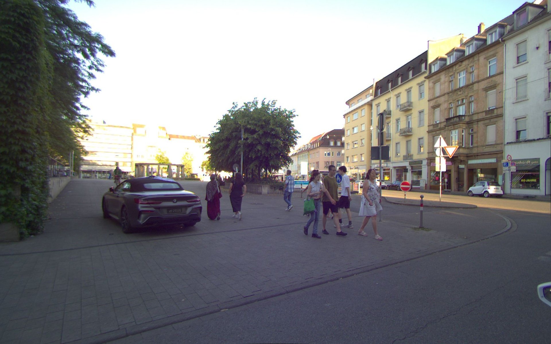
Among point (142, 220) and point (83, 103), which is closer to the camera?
point (142, 220)

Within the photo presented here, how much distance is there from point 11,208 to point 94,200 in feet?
23.9

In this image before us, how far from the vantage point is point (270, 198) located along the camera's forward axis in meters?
16.4

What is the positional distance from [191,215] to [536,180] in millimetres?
32852

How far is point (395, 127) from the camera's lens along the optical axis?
1937 inches

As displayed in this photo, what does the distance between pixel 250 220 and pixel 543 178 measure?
30.8 metres

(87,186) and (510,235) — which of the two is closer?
(510,235)

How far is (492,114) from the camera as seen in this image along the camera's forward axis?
1218 inches

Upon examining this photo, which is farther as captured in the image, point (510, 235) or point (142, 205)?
point (510, 235)

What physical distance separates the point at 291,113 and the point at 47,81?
15084 millimetres

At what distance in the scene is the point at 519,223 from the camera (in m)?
9.66

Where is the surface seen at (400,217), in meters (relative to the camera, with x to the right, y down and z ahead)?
(4.73, 1.59, 10.85)

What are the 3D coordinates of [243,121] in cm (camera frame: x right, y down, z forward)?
(-255, -374, 2115)

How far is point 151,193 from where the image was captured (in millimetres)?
6898

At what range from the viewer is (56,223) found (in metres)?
7.90

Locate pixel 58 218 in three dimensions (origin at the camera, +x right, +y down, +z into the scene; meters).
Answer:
(-6.65, 1.28, 8.58)

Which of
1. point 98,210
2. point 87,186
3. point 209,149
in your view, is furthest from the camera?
point 209,149

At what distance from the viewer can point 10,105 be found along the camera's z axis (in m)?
5.97

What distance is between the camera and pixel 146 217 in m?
6.74

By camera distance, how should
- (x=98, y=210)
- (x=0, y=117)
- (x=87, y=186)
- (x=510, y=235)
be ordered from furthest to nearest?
(x=87, y=186), (x=98, y=210), (x=510, y=235), (x=0, y=117)

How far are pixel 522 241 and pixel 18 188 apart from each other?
38.4 ft

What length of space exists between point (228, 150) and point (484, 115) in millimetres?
28966

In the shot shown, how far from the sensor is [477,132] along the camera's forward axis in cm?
3293
